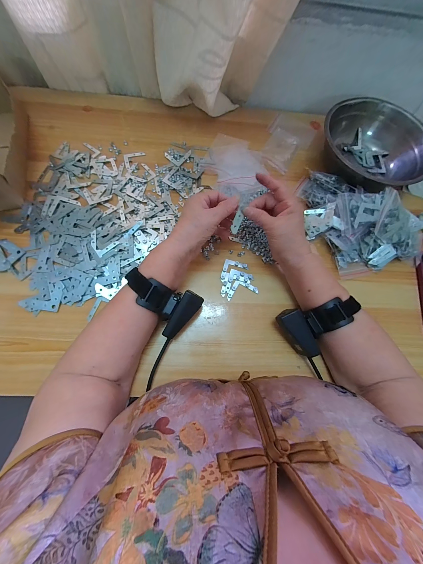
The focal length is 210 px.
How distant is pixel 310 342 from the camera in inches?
11.36

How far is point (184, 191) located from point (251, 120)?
0.820ft

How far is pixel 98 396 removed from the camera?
21.3cm

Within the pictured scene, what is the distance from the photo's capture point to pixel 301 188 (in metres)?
0.412

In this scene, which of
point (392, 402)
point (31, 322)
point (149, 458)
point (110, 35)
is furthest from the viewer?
point (110, 35)

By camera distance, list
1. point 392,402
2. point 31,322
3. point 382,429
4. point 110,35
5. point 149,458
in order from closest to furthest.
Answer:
point 149,458, point 382,429, point 392,402, point 31,322, point 110,35

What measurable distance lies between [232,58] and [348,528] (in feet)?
2.094

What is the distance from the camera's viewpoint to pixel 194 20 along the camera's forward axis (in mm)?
324

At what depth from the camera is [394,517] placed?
0.120 m

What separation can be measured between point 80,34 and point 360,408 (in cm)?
73.1

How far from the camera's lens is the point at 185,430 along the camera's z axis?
0.160 metres

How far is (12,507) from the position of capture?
12.5cm

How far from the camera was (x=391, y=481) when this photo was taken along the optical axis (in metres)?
0.139

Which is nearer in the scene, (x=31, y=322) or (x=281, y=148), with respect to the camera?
(x=31, y=322)

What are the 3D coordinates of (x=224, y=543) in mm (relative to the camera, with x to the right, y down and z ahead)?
(7, 136, 108)

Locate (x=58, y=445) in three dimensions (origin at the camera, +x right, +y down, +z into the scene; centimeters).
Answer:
(-11.7, 12.5, 15.9)

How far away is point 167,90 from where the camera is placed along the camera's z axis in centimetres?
41.1

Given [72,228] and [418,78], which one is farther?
[418,78]

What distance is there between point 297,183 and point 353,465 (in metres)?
0.432

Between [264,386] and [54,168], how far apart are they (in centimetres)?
51.9

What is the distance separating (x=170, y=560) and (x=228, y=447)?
0.214 ft

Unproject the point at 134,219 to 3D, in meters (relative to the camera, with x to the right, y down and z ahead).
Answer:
(-0.135, -0.110, 0.366)
